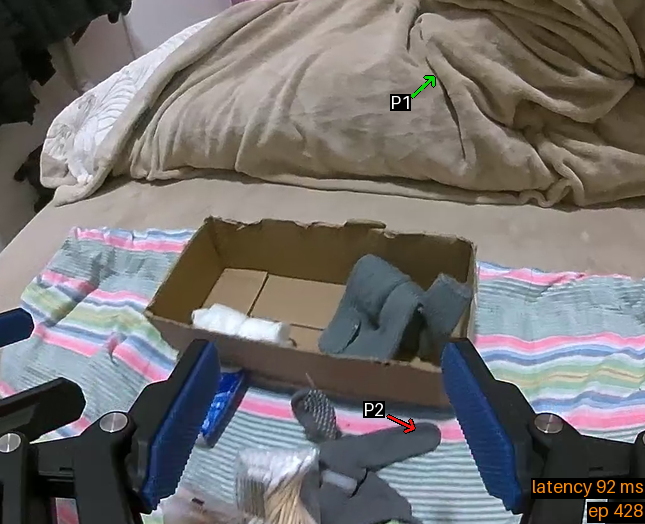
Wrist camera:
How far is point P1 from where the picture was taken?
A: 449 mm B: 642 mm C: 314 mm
A: 449 mm
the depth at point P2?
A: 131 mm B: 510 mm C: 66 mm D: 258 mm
D: 258 mm
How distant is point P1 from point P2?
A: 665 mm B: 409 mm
B: 409 mm
